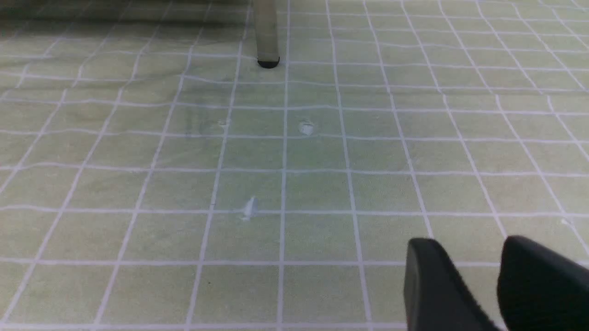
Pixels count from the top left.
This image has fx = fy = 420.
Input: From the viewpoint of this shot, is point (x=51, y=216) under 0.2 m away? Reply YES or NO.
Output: NO
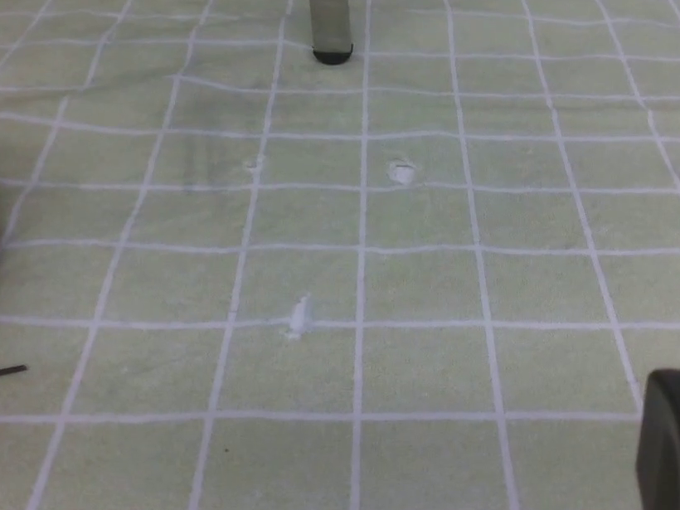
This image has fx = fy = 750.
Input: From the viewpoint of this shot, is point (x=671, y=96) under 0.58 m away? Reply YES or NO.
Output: YES
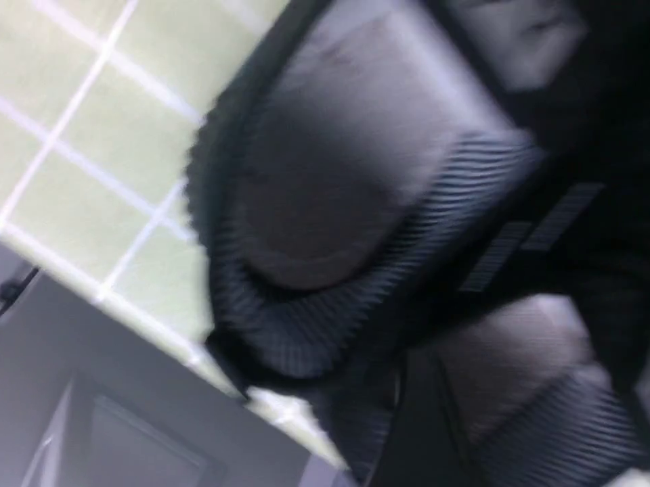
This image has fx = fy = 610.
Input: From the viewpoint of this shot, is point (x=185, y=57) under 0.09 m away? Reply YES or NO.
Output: NO
